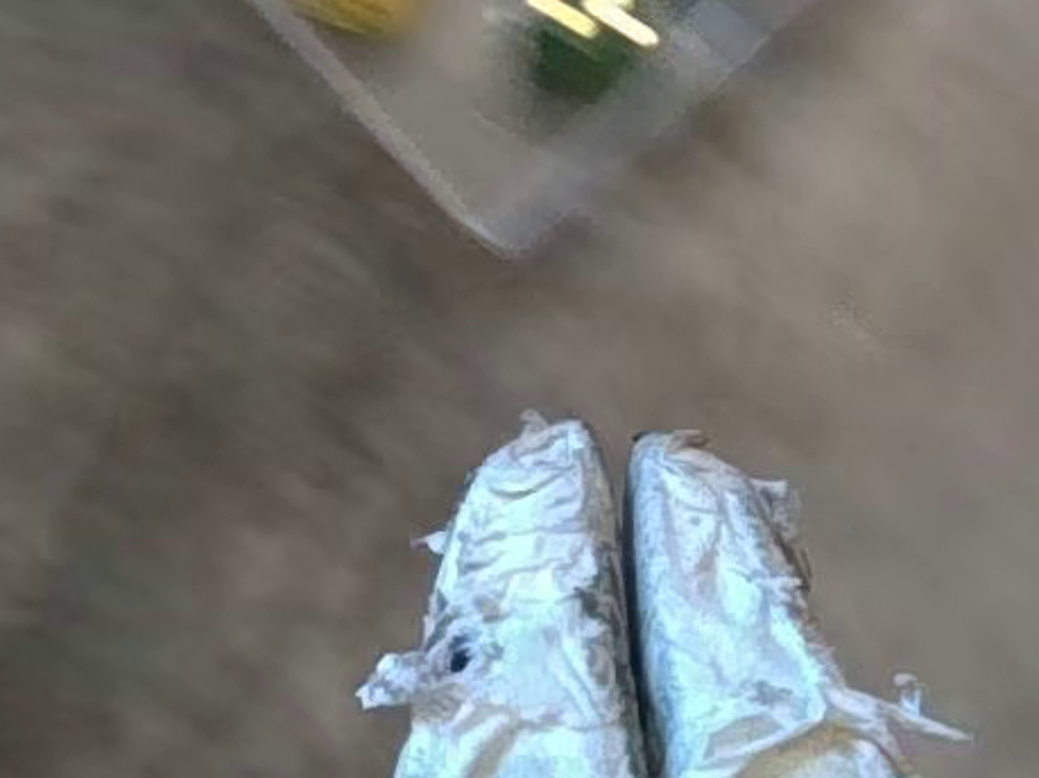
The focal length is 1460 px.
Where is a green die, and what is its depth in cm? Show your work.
Pixel: (598, 5)
Endpoints: (524, 2), (662, 28)
Span in the image = sqrt((662 - 524)^2 + (28 - 2)^2) = 140 px
True span: about 5.3 cm
Depth = focal length * true span / span in the image = 1460 * 5.3 / 140 = 55.3 cm
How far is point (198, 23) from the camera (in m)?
0.581
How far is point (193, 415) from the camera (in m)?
0.579
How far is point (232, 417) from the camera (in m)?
0.579
